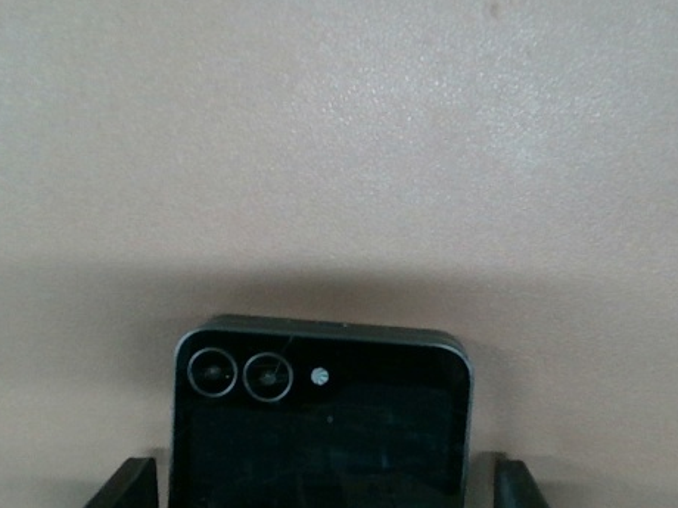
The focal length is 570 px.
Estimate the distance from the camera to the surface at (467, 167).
14.0 centimetres.
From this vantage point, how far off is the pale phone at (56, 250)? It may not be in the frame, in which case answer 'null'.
null
